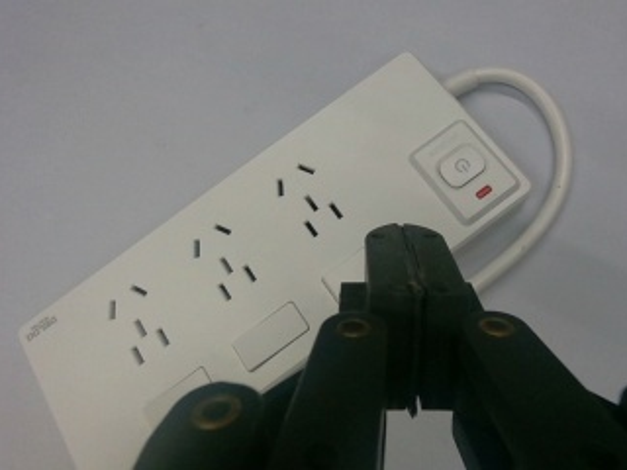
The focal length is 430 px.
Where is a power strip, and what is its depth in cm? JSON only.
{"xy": [200, 310], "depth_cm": 17.5}
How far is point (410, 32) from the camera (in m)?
0.219
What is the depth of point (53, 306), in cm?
18.5
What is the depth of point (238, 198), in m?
0.184
